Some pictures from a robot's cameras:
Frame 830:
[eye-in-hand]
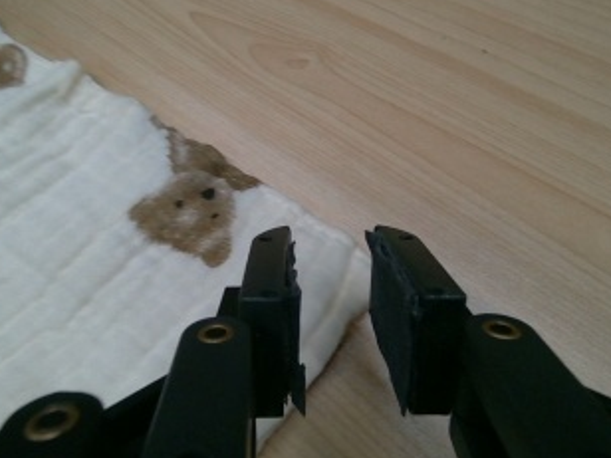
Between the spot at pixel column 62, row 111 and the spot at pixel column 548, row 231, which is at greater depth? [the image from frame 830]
The spot at pixel column 62, row 111.
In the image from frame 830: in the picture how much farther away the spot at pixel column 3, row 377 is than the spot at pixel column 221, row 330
5.5 centimetres.
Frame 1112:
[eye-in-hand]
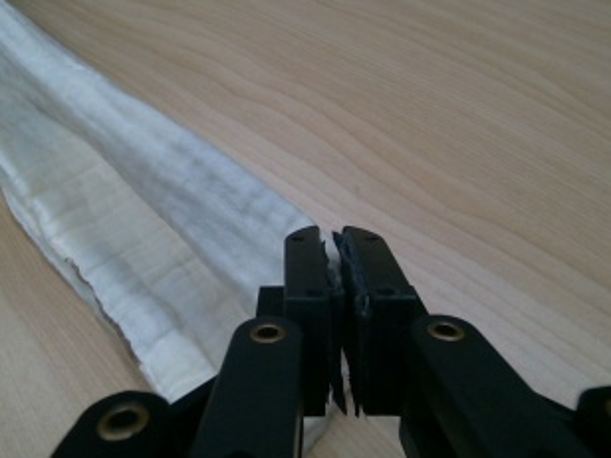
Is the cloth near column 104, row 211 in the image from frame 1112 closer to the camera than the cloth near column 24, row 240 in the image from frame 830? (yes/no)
No.
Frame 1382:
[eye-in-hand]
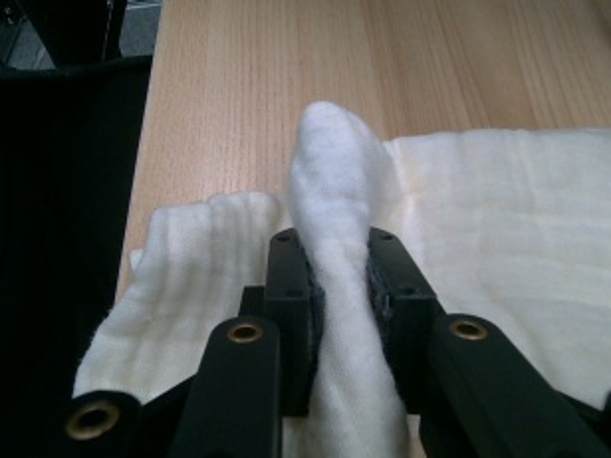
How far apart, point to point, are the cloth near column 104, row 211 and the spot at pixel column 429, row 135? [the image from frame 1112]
15.7 centimetres.
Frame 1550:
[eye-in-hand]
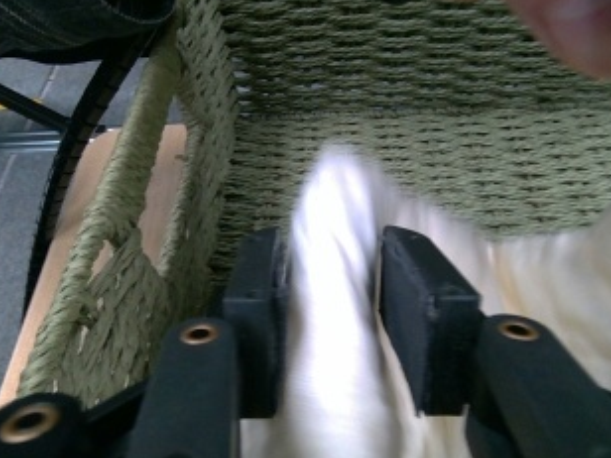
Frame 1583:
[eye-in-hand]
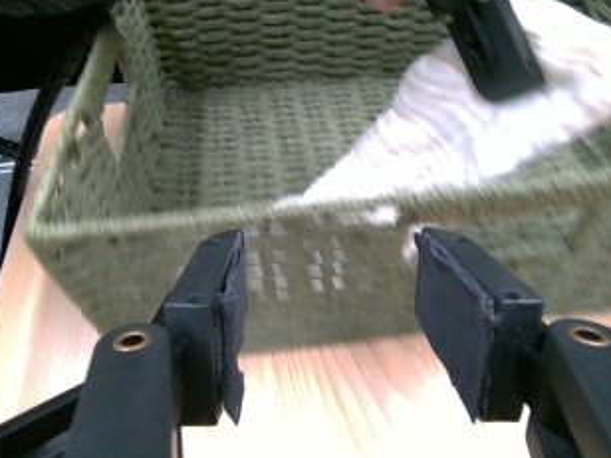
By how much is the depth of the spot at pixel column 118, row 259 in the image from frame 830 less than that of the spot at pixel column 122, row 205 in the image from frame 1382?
7.5 centimetres.
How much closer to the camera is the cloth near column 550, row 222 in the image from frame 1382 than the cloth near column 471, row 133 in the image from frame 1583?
7.2 centimetres.
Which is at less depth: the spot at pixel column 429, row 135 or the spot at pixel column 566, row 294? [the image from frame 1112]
The spot at pixel column 566, row 294.
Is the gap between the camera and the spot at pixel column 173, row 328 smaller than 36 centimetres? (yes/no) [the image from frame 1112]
Yes.
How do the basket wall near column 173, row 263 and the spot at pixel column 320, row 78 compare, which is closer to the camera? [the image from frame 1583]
The basket wall near column 173, row 263.
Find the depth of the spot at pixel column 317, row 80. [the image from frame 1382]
15.1 centimetres.
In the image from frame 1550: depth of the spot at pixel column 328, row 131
28.7 centimetres.
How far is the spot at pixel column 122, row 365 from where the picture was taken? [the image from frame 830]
12.3 centimetres.
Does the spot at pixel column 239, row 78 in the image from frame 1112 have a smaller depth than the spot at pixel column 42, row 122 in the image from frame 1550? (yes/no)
Yes.
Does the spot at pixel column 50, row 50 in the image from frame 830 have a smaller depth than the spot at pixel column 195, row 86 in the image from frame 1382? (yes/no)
No.
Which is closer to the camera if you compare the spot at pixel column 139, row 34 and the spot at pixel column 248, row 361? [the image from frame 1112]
The spot at pixel column 248, row 361.
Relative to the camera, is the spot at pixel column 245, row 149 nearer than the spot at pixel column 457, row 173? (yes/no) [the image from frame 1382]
No.
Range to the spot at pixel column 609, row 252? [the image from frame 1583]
21.2 centimetres.
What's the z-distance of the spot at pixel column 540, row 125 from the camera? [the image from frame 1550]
28.3 centimetres.
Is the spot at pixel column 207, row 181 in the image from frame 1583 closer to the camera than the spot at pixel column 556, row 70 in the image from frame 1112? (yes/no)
No.
